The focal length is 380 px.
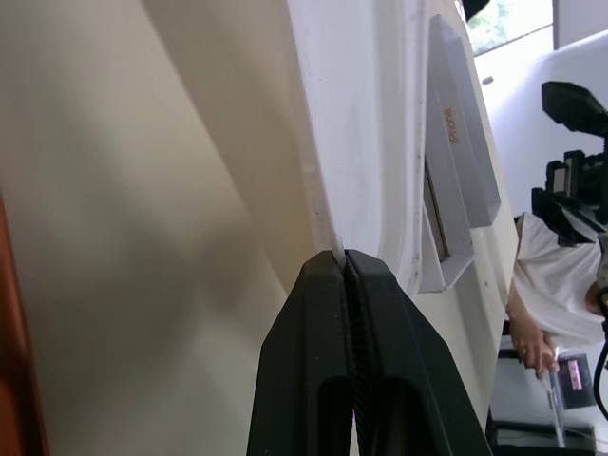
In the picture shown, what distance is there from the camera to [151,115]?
9.9 centimetres

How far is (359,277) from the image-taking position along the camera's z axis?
0.078 m

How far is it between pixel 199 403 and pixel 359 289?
5.3 centimetres

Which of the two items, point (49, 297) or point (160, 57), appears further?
point (160, 57)

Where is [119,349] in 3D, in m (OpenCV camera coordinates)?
(-0.041, 0.026, 0.082)

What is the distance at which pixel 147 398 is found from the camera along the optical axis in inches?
3.33

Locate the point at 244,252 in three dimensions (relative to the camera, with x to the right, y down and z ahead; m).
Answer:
(-0.019, 0.007, 0.116)

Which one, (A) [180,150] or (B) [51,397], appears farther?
(A) [180,150]

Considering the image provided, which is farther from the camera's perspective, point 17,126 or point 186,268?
point 186,268

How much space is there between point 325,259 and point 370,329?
30mm

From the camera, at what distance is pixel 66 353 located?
0.075 m

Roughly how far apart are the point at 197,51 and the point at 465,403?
0.383ft

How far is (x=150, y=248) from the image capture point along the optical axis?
9.2cm

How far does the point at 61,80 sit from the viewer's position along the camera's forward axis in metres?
0.082

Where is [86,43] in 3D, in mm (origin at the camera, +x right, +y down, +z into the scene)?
(-52, -45, 88)

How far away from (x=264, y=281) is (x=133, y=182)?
4.9 centimetres

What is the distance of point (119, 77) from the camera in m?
0.093

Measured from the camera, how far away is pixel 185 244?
10.0 centimetres

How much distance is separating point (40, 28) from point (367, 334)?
9.3cm

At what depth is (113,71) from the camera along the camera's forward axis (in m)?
0.092

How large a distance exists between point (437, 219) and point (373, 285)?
0.245 m
